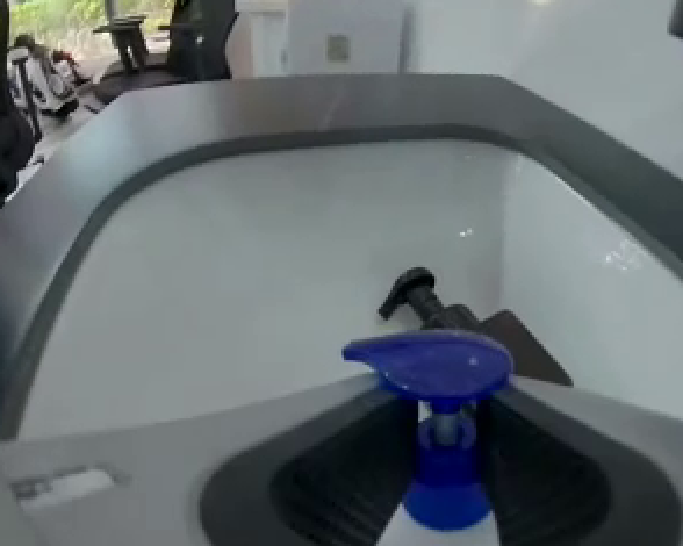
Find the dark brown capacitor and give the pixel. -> Can't see any dark brown capacitor.
